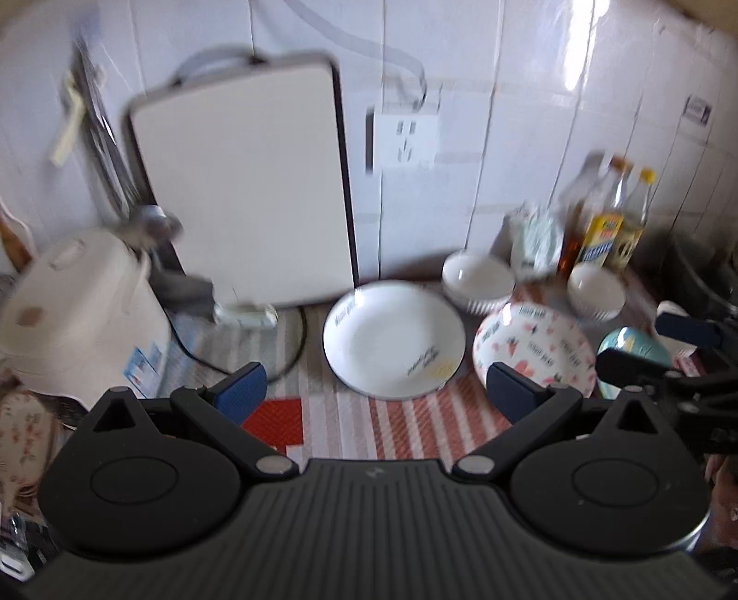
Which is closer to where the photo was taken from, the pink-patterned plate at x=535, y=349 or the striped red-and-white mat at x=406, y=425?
striped red-and-white mat
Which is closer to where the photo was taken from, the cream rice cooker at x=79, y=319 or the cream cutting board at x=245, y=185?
cream rice cooker
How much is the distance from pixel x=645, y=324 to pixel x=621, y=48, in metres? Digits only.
0.502
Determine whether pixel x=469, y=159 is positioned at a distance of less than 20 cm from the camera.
no
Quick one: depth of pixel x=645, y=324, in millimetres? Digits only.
511
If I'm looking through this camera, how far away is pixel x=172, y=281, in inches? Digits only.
19.4
